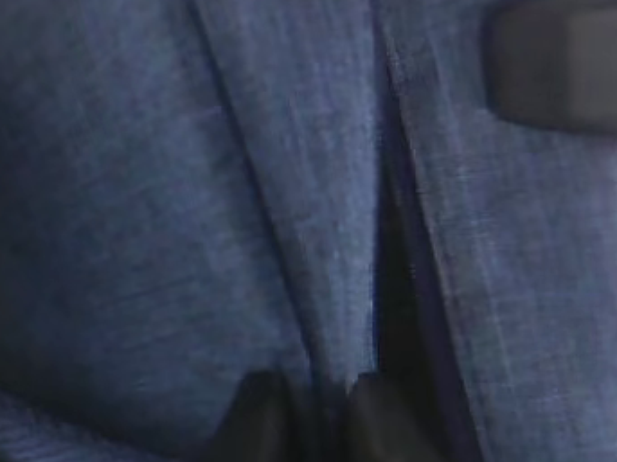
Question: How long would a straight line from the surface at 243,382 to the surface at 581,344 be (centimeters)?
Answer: 5.3

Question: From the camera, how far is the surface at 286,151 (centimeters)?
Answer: 11.3

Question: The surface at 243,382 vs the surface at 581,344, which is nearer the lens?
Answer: surface at 243,382

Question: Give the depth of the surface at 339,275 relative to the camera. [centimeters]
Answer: 11.2

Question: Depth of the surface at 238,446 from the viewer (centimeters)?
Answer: 9.7

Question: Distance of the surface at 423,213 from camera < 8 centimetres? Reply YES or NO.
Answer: NO

